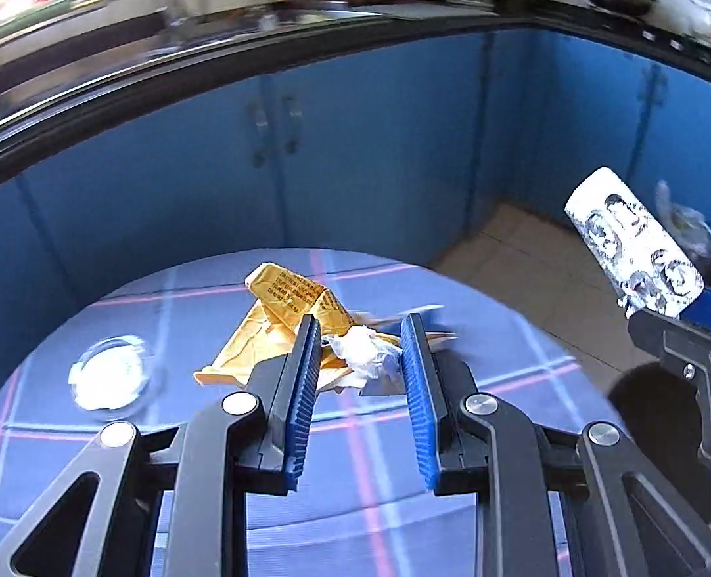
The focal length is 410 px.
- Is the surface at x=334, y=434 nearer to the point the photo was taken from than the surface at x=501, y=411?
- nope
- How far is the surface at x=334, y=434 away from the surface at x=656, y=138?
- 135 cm
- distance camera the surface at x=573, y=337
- 108 cm
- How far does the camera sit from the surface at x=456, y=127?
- 100 cm
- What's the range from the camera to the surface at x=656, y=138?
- 99 cm
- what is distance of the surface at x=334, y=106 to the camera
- 65 cm
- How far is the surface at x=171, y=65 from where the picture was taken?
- 43 cm
